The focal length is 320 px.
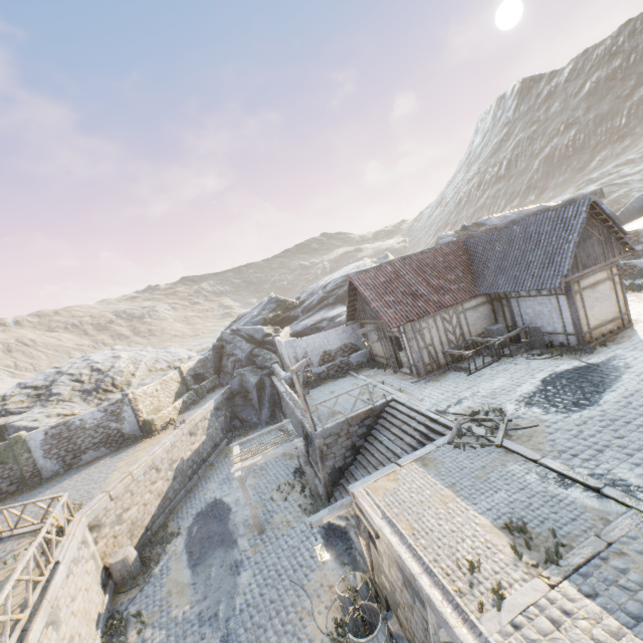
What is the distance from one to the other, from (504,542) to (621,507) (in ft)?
7.77

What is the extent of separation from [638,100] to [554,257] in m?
91.6

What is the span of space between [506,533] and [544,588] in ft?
3.96

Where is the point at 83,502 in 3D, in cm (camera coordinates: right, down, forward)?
(-1075, 820, 1454)

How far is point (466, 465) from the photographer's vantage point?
29.3 ft

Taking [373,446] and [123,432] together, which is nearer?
[373,446]

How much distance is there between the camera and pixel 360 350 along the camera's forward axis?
71.3 ft

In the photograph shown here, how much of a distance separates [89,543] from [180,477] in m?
6.18

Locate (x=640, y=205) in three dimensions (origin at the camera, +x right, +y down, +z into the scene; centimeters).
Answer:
(2783, -1012, 2805)

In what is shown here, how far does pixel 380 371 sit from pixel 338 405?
14.1 ft

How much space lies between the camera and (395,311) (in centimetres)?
1595

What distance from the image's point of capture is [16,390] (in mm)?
27438

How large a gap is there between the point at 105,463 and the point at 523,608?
21279 mm

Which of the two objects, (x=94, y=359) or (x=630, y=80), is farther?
(x=630, y=80)

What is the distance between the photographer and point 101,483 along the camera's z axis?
1605 cm

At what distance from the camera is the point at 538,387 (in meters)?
11.7

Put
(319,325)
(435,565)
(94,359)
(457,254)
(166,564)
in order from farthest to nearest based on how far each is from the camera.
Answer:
(94,359), (319,325), (457,254), (166,564), (435,565)

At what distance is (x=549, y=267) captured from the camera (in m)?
13.4

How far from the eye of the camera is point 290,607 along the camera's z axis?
10094 mm

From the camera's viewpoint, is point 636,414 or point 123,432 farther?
point 123,432

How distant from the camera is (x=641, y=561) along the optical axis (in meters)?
5.32

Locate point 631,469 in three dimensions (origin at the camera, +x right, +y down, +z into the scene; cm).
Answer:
(683, 326, 708)

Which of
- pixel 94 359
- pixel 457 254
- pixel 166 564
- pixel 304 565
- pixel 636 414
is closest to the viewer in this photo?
pixel 636 414
